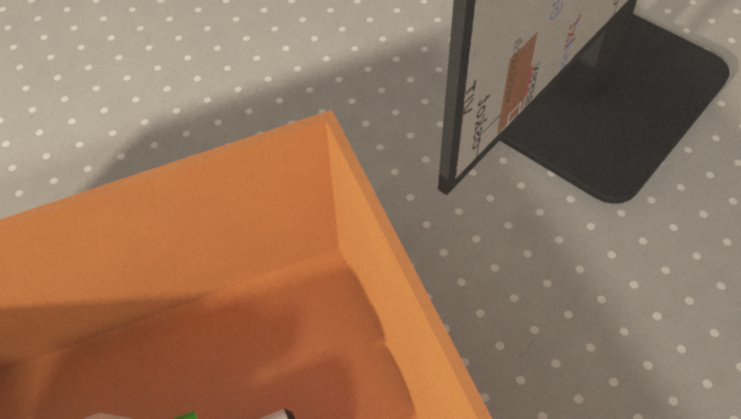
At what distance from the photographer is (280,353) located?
24.77 inches

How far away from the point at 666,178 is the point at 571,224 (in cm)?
10.3

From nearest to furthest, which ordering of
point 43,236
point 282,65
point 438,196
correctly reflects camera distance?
point 43,236
point 438,196
point 282,65

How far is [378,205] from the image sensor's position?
50.4 cm

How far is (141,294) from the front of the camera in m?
0.620

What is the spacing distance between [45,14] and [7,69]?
0.270 feet

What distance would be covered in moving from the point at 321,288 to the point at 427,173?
0.495 feet

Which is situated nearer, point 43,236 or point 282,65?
point 43,236

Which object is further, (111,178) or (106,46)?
(106,46)

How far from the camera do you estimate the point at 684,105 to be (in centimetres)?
75.3

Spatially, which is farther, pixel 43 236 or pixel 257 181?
pixel 257 181

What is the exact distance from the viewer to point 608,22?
25.15 inches

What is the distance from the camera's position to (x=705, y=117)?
757 millimetres

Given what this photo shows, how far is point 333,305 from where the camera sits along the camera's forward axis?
0.651m

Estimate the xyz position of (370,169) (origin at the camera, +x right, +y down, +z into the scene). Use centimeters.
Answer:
(0.0, -3.6, 73.1)

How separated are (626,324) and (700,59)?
304 mm

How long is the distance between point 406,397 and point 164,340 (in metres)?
0.198

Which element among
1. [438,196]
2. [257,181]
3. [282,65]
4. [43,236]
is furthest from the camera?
[282,65]

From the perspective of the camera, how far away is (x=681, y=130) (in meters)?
0.736

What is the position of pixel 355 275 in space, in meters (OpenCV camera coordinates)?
(-0.012, 0.054, 0.652)

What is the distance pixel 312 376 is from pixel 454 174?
7.79 inches

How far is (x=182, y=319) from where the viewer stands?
0.648 m

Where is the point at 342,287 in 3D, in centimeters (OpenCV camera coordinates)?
(-2.3, 6.5, 66.0)
